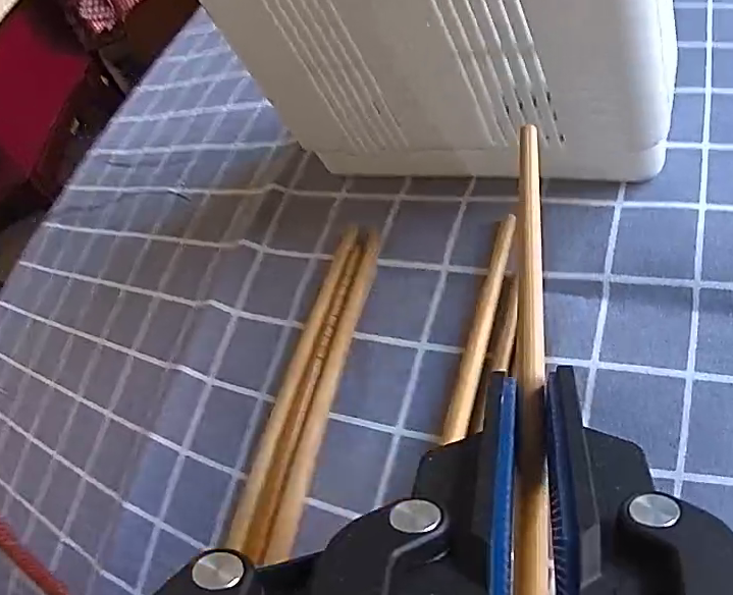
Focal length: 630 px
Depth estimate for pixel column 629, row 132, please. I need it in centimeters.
16.3 cm
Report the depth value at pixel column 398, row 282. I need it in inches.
8.1 in
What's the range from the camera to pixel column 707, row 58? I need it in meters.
0.195 m
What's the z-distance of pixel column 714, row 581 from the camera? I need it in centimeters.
6.2 cm
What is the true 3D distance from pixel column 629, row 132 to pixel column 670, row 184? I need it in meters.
0.026 m
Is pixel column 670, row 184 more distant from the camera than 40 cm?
No
